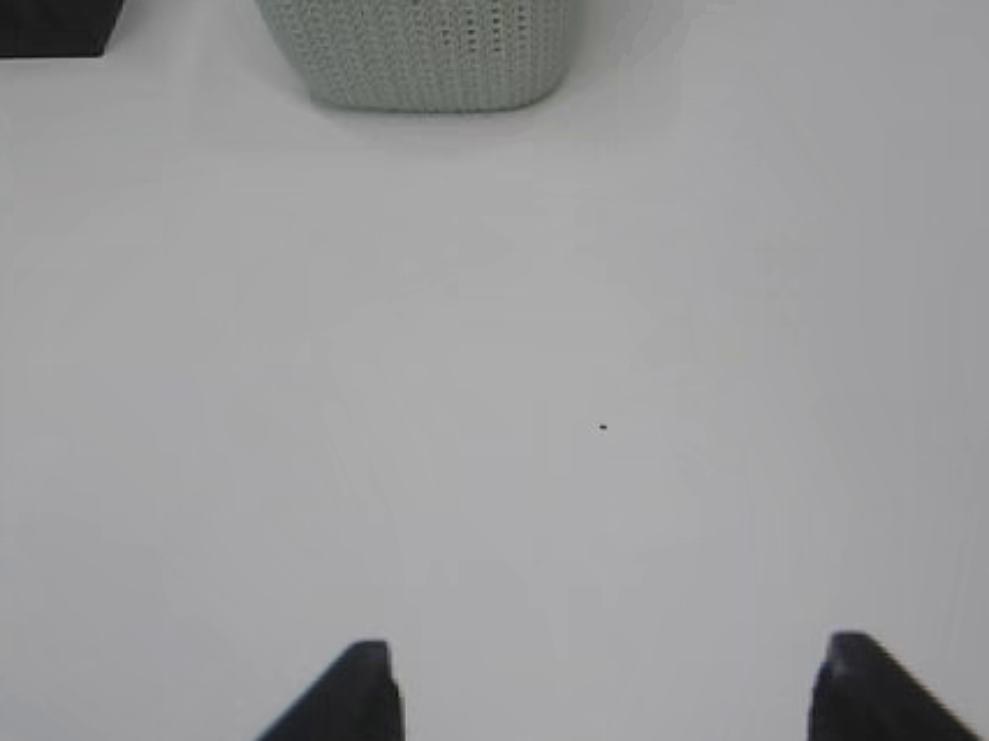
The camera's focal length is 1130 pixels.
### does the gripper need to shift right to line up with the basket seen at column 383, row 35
No

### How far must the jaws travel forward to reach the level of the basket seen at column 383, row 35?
16.2in

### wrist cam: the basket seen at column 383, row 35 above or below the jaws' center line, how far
1.0in up

